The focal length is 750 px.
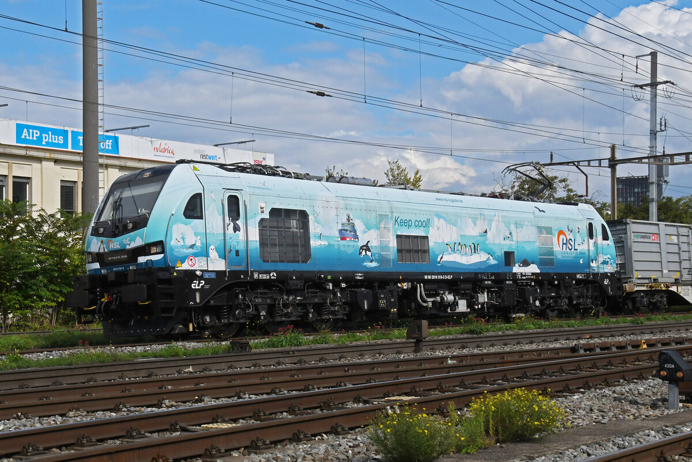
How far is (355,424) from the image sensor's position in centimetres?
821

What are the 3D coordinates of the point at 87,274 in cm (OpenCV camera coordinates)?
(-570, 96, 1645)

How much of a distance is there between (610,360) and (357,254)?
705 cm

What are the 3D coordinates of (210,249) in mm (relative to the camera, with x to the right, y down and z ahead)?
(-2847, 382, 15719)

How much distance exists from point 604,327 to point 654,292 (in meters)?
10.6

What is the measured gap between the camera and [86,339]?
16750mm

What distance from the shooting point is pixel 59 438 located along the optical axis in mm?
6996

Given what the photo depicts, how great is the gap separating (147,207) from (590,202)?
139 feet

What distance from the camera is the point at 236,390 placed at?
9.91 meters

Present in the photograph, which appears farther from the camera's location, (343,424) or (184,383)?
(184,383)

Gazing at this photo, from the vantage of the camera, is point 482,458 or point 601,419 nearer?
point 482,458

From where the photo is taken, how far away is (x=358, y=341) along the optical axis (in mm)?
16844

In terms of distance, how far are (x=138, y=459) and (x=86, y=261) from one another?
36.8 feet

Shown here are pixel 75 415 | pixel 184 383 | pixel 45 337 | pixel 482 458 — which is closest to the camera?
pixel 482 458

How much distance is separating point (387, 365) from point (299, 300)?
5.25m

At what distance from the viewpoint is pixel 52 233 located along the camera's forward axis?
21.5 metres

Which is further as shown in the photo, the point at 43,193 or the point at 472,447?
the point at 43,193

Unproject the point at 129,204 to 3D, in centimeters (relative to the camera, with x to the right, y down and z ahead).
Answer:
(-466, -58, 1606)

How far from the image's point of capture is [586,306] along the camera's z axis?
2523cm

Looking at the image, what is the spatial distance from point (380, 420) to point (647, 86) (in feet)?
133

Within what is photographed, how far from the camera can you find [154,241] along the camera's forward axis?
15.1 m

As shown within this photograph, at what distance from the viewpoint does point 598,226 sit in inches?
1006

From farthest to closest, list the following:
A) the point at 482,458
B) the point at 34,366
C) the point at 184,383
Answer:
the point at 34,366, the point at 184,383, the point at 482,458
